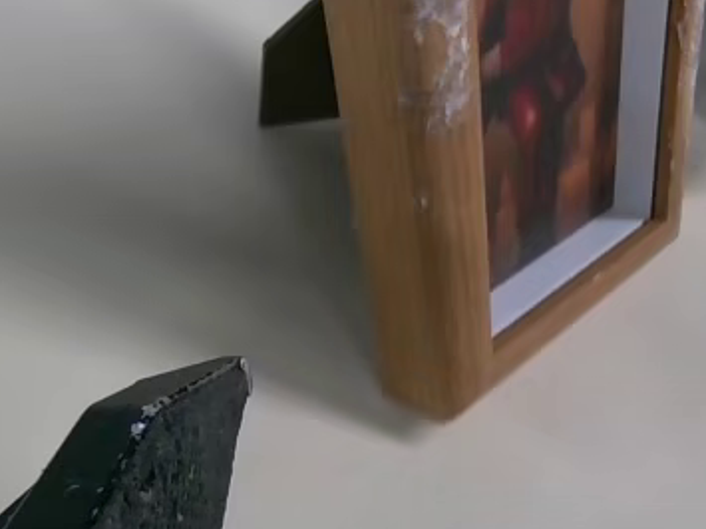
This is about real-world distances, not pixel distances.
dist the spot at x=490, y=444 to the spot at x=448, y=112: 9.1 centimetres
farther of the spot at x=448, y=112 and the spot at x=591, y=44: the spot at x=591, y=44
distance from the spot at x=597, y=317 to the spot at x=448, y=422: 7.2 centimetres
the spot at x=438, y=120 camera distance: 15.2 centimetres
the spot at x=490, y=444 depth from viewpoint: 20.0 centimetres
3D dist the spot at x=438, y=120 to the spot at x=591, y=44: 8.7 centimetres
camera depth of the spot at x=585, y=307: 22.5 centimetres
